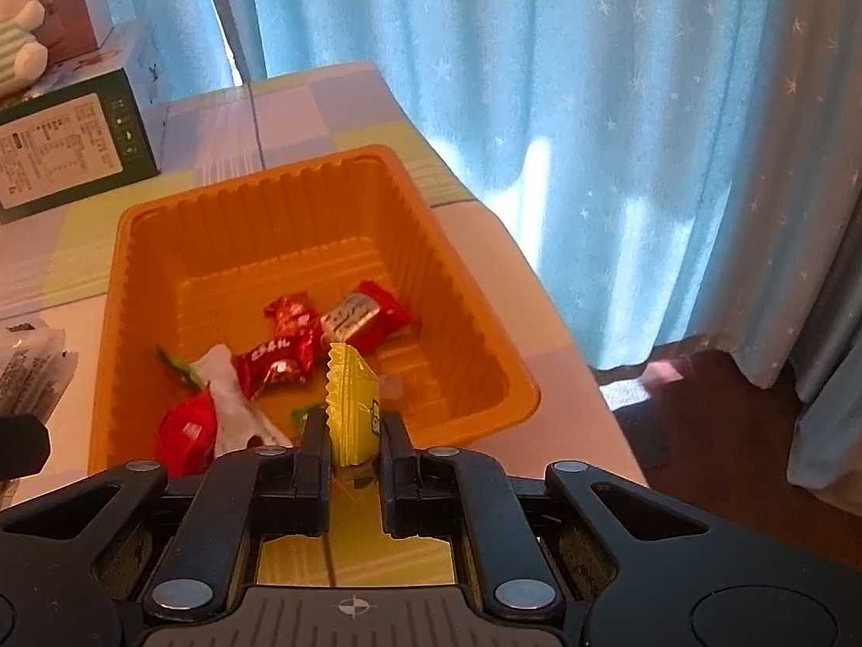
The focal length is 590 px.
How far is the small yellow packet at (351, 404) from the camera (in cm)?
12.5
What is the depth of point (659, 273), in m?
0.968
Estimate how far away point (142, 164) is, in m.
0.582
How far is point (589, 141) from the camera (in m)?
0.872
